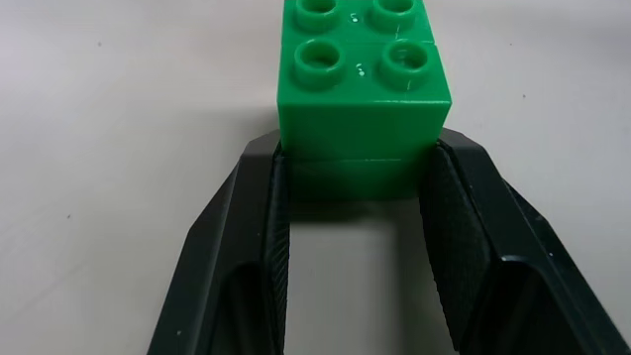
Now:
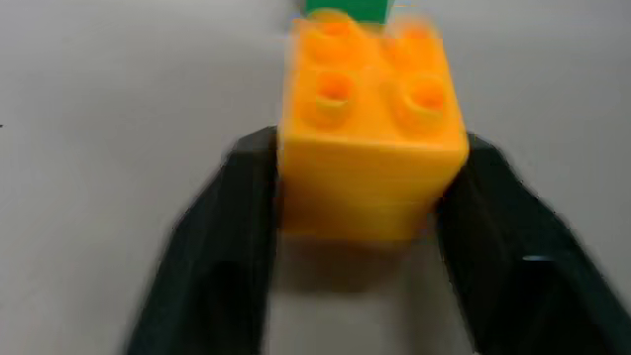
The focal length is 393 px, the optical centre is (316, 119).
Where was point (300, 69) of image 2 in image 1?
moved
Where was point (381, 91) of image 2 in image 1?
moved
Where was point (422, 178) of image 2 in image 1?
moved
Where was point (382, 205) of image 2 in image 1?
moved
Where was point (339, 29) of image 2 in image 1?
moved
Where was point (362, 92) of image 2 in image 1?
moved
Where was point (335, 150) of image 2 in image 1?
moved
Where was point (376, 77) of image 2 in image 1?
moved
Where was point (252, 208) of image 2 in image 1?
on the gripper
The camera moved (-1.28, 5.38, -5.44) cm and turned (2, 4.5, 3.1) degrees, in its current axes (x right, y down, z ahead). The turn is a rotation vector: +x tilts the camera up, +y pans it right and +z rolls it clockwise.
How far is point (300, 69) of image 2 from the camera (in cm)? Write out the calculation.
Match in image 1: it moved, so can't triangulate
Depth by eye ~ 8.0 cm
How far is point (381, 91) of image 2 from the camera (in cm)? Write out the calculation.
Match in image 1: it moved, so can't triangulate
Depth by eye ~ 7.8 cm
